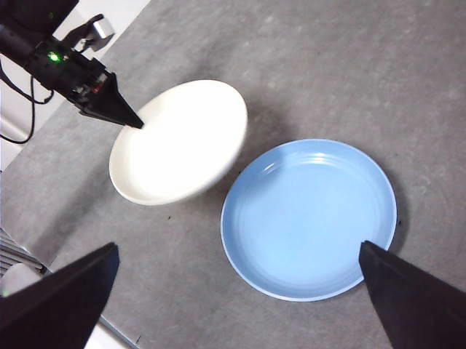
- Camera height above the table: 36.3 centimeters
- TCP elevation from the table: 25.2 centimeters
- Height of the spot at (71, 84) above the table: 18.9 centimeters
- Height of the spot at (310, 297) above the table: 1.7 centimeters
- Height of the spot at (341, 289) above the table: 1.7 centimeters
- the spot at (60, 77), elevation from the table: 20.2 centimeters
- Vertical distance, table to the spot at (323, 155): 1.5 centimeters
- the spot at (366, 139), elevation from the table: 0.0 centimeters
